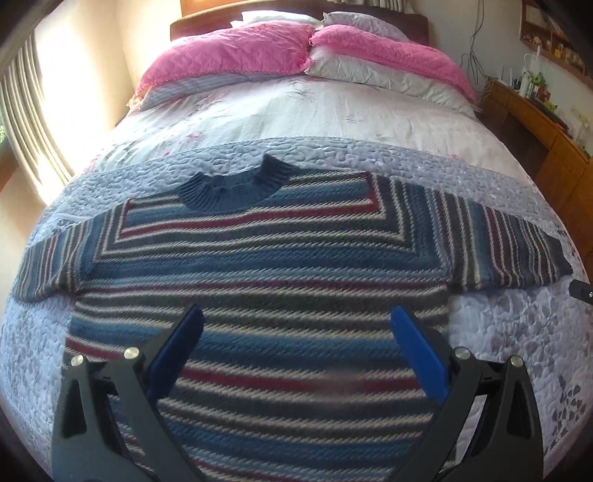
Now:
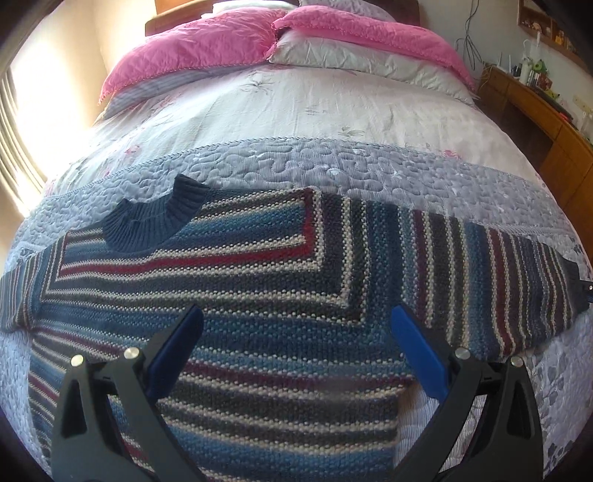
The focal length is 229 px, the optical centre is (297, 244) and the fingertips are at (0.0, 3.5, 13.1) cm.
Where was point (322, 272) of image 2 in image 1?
[386, 220]
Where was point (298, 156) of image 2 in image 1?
[353, 151]
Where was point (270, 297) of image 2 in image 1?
[351, 234]
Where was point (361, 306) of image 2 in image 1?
[411, 241]
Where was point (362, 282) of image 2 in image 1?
[410, 227]
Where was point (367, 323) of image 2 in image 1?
[416, 251]
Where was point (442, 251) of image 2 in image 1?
[454, 216]
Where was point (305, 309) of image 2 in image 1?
[378, 241]
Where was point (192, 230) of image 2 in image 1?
[284, 194]
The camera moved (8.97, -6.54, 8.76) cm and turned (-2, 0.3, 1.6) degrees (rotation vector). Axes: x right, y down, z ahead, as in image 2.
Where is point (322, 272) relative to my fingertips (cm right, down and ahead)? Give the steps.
Match in image 1: (386, 220)
Lens distortion: small
With the camera's turn undone = (386, 220) rotated by (2, -0.3, -1.6) degrees = (384, 209)
Parallax in y = 209 - 272 = -63 px
Pixels from centre = 209 - 244 = -35 px
Depth = (focal length * move down - pixels from centre * move ahead) / parallax = (229 * (-6.54) - (-35) * 8.76) / (-63) = (-1497.66 - (-306.6)) / (-63) = -1191.06 / (-63) = 18.9 cm
Right of the camera = (x - centre x) * depth / focal length = (322 - 297) * 18.9 / 229 = 2.1 cm
Down from the camera = (y - centre y) * depth / focal length = (272 - 244) * 18.9 / 229 = 2.3 cm
Offset = (right, down, depth) - fingertips = (2.1, 2.3, 18.9) - (0.0, 3.5, 13.1) = (2.1, -1.2, 5.8) cm
Between the fingers? no
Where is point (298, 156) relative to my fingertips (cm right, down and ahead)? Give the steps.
Match in image 1: (353, 151)
Lens distortion: too large to triangulate
Estimated depth ~ 27.8 cm
Right of the camera ~ 0.2 cm
Down from the camera ~ -11.3 cm
Offset = (right, down, depth) - fingertips = (0.2, -11.3, 27.8) - (0.0, 3.5, 13.1) = (0.2, -14.8, 14.7) cm
Between the fingers? no
